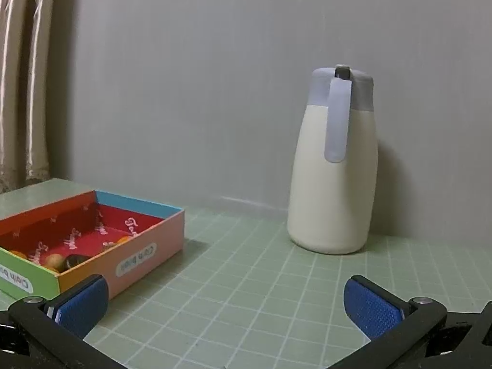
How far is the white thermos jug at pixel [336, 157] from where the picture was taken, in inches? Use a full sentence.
The range from the camera to the white thermos jug at pixel [336, 157] is 16.9 in.
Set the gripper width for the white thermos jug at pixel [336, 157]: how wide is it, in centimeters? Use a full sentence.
The true width of the white thermos jug at pixel [336, 157] is 12.1 cm.
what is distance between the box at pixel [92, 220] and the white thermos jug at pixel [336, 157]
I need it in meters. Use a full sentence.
Going straight from the box at pixel [92, 220] to the white thermos jug at pixel [336, 157] covers 0.376 m.
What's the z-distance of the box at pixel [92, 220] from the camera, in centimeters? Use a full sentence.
The z-distance from the camera to the box at pixel [92, 220] is 54.4 cm.
